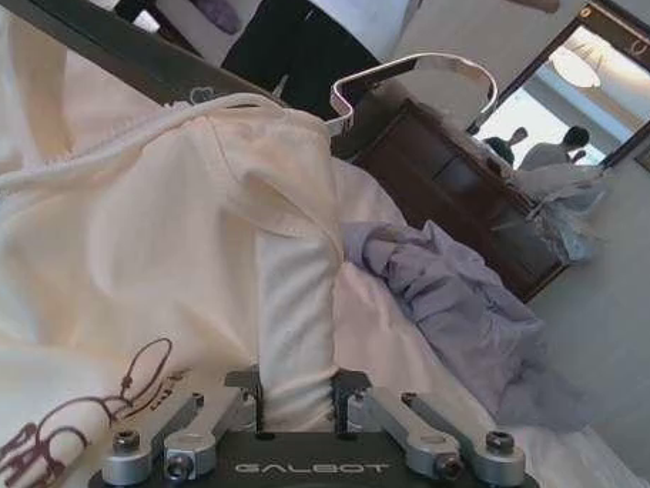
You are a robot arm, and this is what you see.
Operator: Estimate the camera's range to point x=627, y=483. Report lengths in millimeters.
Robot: 1200 millimeters
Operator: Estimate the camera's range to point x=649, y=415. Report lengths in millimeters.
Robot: 2961 millimeters
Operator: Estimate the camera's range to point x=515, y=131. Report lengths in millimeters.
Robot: 3211 millimeters
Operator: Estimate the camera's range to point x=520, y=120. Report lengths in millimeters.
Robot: 3205 millimeters
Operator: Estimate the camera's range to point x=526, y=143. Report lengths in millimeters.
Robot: 3186 millimeters
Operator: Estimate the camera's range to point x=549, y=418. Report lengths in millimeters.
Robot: 1035 millimeters
